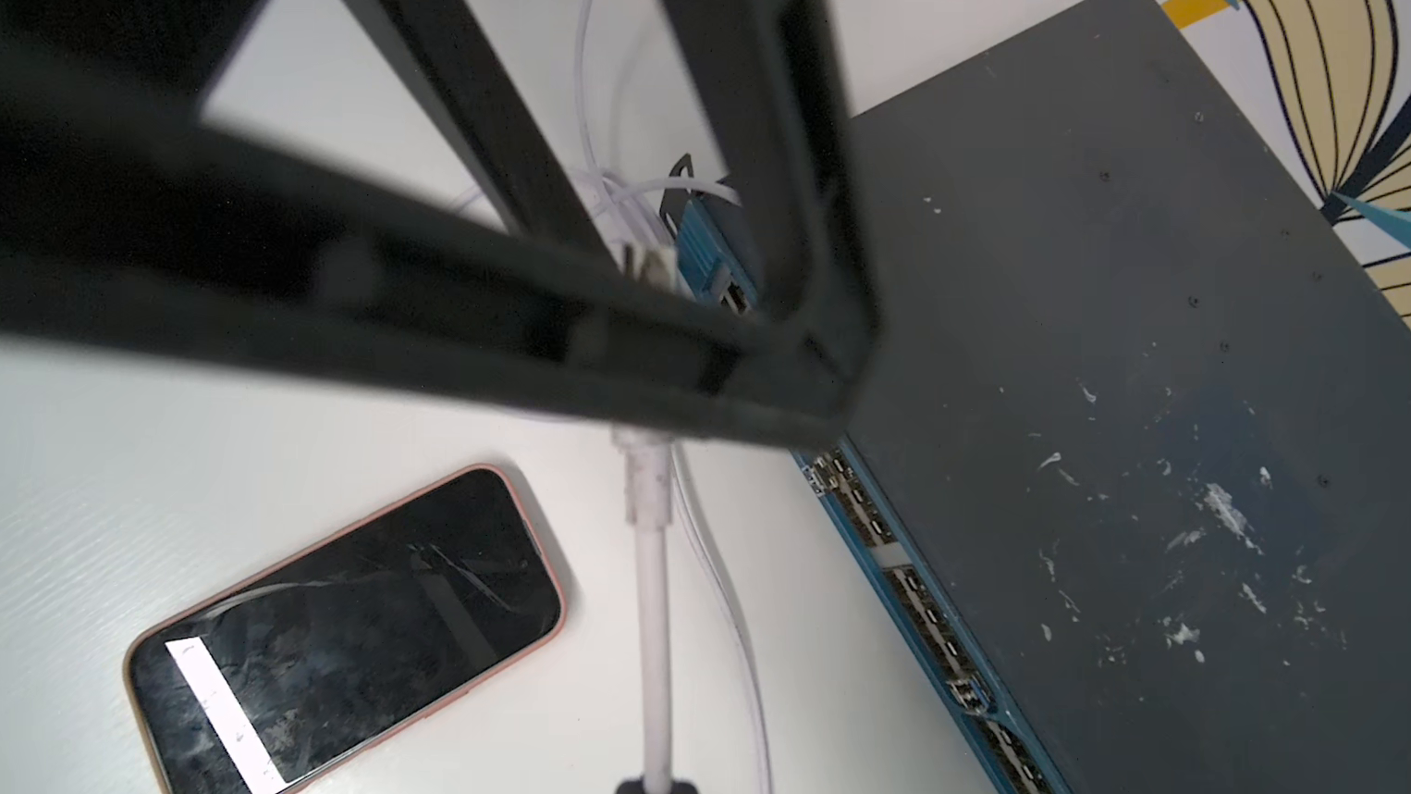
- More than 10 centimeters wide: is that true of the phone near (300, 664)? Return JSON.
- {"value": false}
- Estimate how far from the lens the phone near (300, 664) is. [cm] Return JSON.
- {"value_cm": 23.2}
